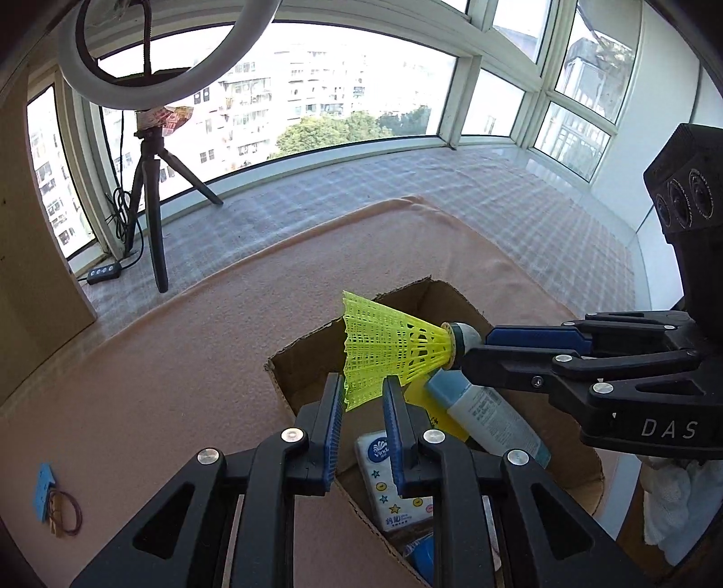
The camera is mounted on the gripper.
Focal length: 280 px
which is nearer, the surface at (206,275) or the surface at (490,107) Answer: surface at (206,275)
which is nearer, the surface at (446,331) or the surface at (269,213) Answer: surface at (446,331)
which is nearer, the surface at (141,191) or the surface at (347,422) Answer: surface at (347,422)
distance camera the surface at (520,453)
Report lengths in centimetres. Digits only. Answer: 6.4
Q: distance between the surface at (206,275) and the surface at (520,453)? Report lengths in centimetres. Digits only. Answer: 34.7
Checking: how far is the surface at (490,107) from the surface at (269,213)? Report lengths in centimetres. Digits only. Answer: 103.4
